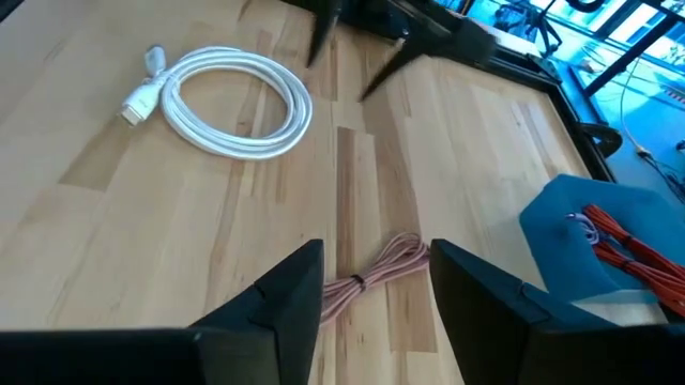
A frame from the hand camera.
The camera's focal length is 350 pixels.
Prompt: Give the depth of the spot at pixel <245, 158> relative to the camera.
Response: 306mm.

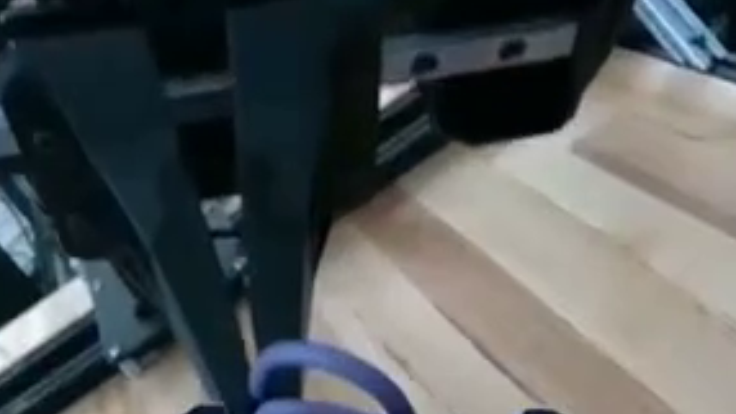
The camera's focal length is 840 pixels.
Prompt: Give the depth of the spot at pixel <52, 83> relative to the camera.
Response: 157mm.

